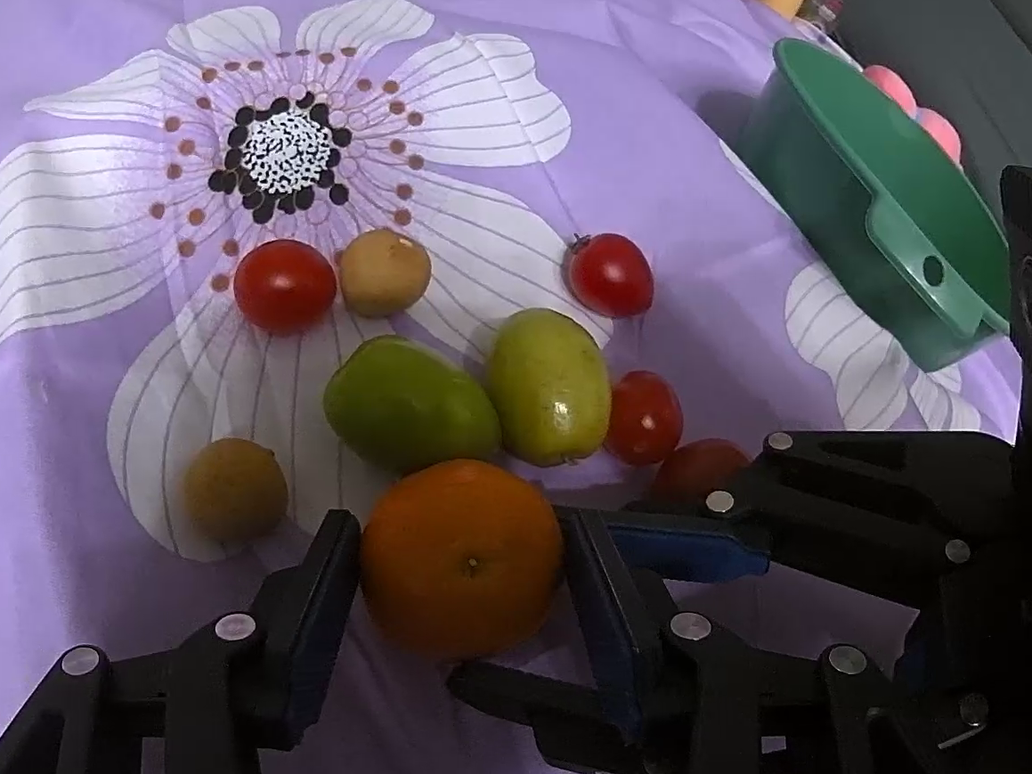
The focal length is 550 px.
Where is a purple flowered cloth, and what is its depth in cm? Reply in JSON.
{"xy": [18, 186], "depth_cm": 11.9}
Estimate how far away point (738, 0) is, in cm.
39.9
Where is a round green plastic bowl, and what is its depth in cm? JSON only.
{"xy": [883, 206], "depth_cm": 15.5}
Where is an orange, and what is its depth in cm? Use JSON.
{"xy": [463, 540], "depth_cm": 10.1}
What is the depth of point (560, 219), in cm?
19.6
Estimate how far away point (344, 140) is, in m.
0.177
